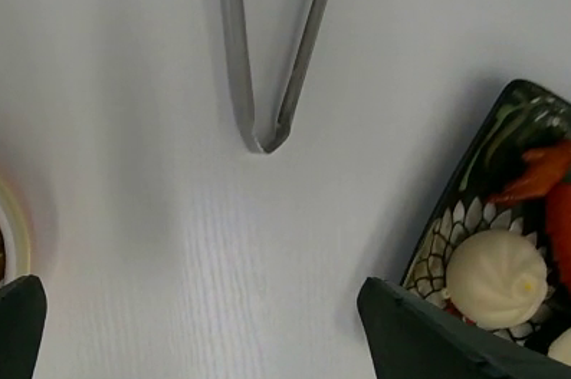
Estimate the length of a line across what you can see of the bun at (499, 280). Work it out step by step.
Physical span ≈ 5.6 cm
Edge pixels: (461, 242), (532, 313)
Span in pixels = √((532 − 461)² + (313 − 242)²) = 100 px
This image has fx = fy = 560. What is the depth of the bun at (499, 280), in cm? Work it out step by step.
Distance from the camera = focal length × physical span ÷ span in pixels = 560 × 5.6 ÷ 100 = 31.4 cm
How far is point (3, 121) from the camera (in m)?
0.302
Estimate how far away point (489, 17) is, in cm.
34.9
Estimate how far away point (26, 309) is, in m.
0.133
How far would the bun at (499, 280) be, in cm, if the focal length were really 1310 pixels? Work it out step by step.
Distance from the camera = focal length × physical span ÷ span in pixels = 1310 × 5.6 ÷ 100 = 73.4 cm
